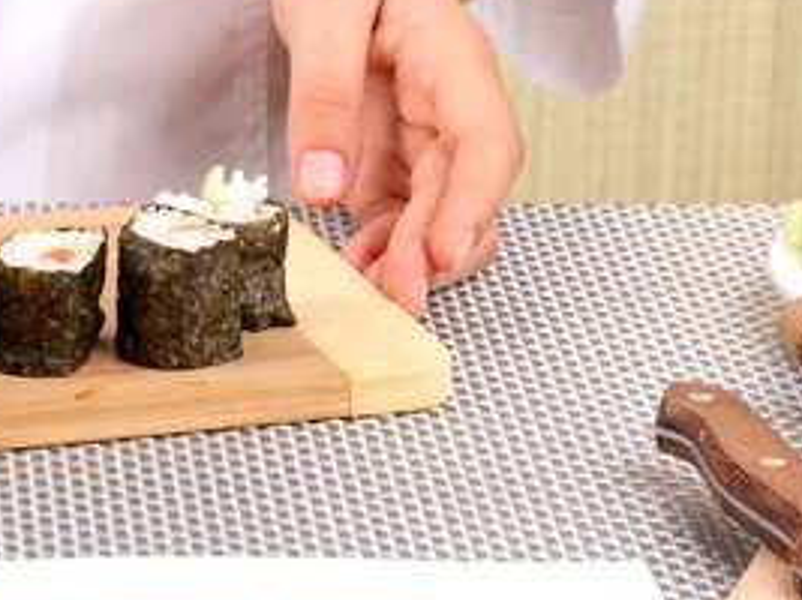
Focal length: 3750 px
The object referred to as the sushi roll at (253, 241) is roughly 4.9 centimetres long.
For the white rectangular plate at (241, 595) versus the sushi roll at (253, 241), the deeper object is the sushi roll.
